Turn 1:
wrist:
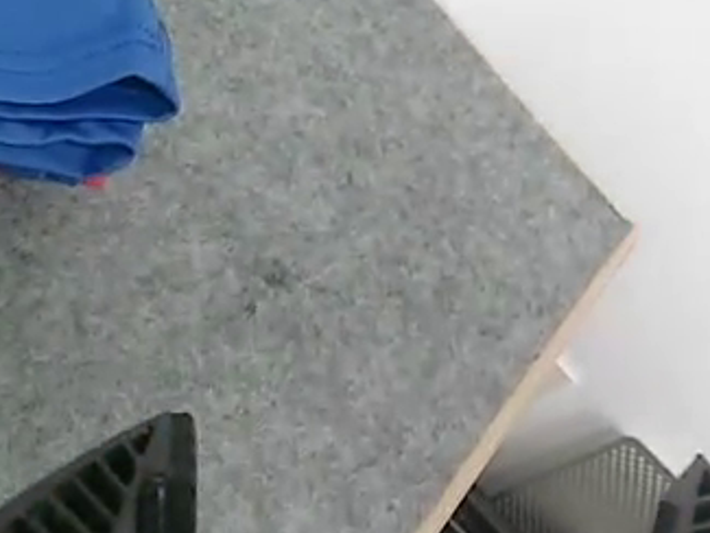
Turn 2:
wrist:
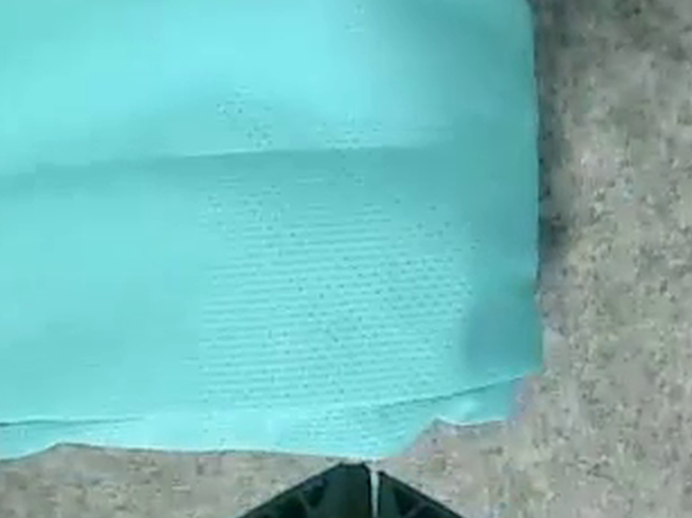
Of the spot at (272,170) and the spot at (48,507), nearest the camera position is the spot at (272,170).
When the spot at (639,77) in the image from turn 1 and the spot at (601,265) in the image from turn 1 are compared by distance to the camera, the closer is the spot at (601,265) in the image from turn 1.
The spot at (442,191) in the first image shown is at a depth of 44.8 cm.
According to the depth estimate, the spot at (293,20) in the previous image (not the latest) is 44.2 cm from the camera.
